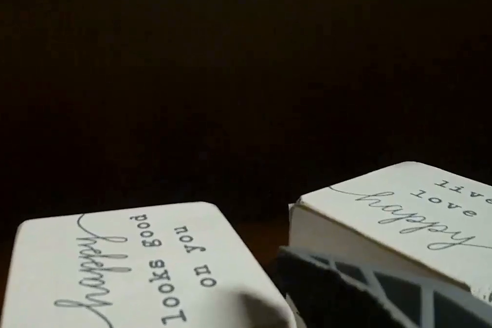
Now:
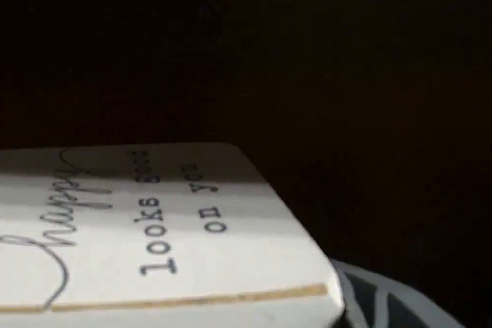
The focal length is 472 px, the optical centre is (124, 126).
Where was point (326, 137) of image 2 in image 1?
[374, 38]
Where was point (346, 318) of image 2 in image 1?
on the gripper
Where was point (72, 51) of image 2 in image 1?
out of view
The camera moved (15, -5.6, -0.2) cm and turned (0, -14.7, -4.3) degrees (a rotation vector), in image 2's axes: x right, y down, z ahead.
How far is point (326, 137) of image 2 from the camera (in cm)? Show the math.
In image 1: (374, 38)
Lens distortion: too large to triangulate
Estimated depth ≈ 28.9 cm
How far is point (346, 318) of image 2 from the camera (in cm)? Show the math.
In image 1: it moves with the camera, so can't triangulate
Estimated depth ≈ 7.3 cm
